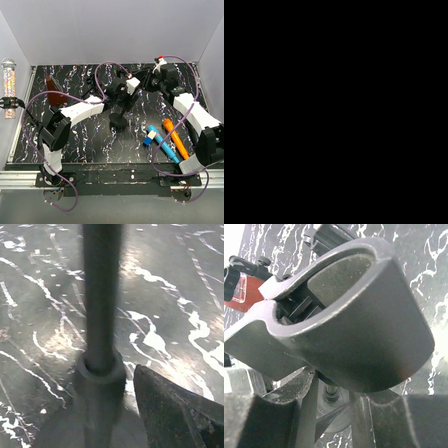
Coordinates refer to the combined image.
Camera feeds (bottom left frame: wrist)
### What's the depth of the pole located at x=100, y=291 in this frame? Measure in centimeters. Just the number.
7.9

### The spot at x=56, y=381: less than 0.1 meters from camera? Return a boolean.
false

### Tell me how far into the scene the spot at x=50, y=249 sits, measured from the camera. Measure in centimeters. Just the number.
26.4

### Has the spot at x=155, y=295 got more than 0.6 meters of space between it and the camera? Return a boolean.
false

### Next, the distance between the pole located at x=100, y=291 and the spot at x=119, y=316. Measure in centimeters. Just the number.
18.9

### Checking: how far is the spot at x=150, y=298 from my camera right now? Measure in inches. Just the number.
10.7

